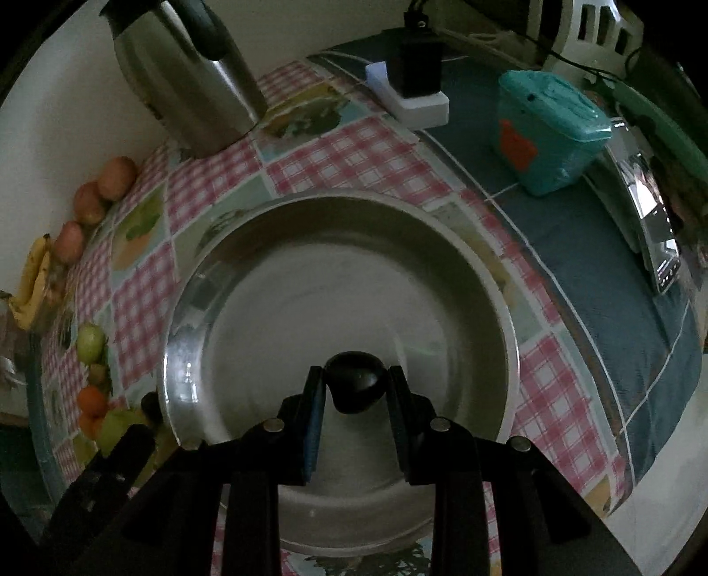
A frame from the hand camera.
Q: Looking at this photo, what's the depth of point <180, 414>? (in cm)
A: 15.6 cm
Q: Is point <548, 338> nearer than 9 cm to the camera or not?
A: No
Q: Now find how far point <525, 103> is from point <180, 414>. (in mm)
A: 324 mm
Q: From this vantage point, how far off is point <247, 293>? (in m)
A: 0.194 m
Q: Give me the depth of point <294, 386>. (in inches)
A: 6.8 in
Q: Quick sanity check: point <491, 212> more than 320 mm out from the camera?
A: No
